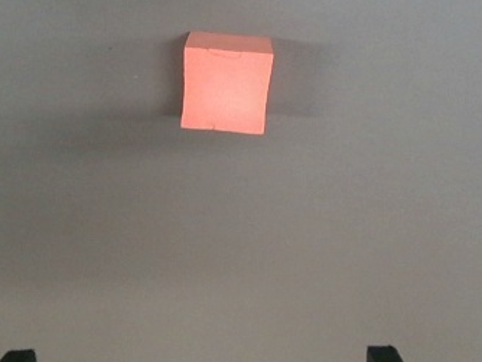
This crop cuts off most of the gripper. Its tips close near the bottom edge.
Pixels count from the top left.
Prompt: If the gripper moves 10 centimeters in the direction it points, is it still short of the orange block near <228, 65>, or not? (yes/no)
Response: Yes.

Prompt: What's the lateral misalignment of the orange block near <228, 65> relative to the jaws?
Response: Right 0.5 centimeters.

Prompt: Using the camera on the wrist, should the hand be nudged up or down to point right at the orange block near <228, 65>?
Response: Up.

